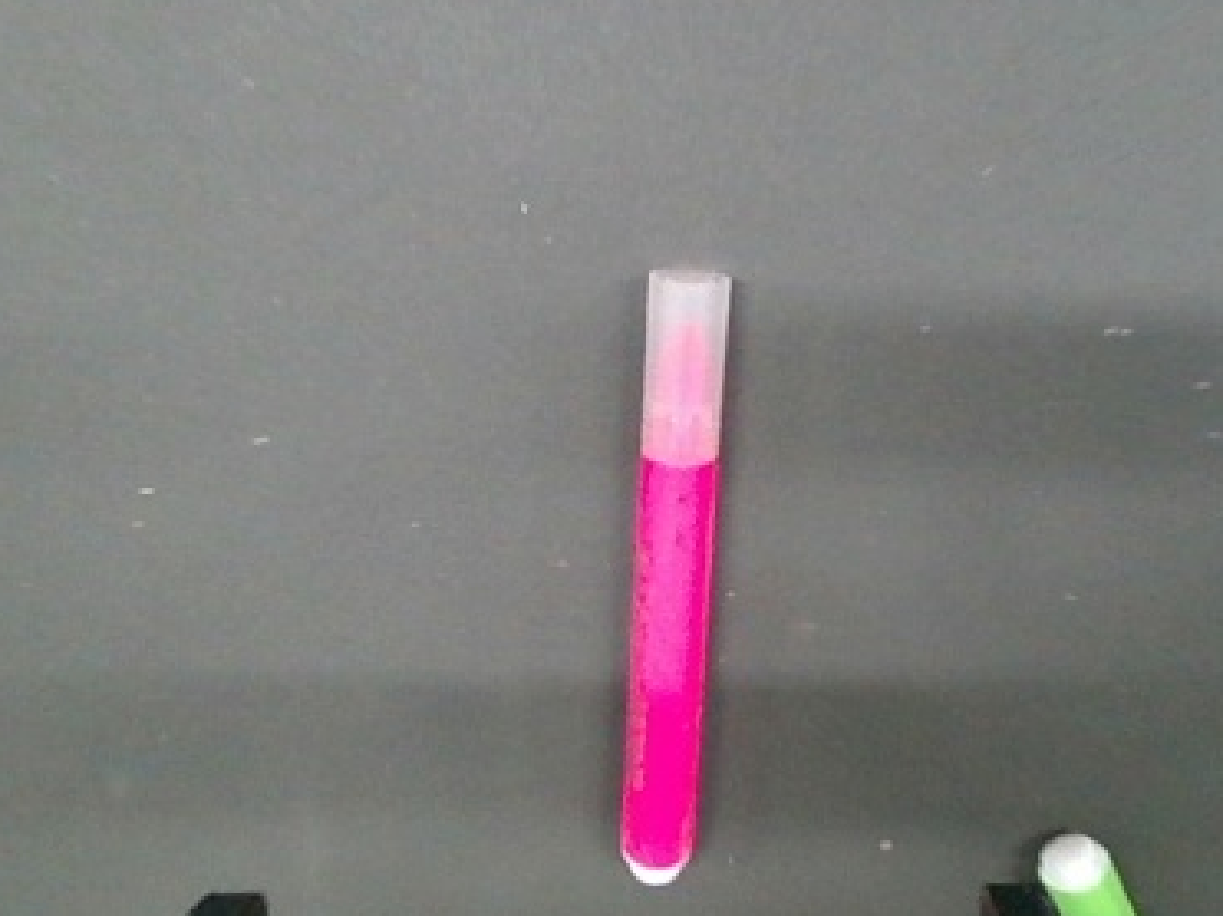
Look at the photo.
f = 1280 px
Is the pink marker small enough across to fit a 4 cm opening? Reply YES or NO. YES
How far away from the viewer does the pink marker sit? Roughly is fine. ~26 cm
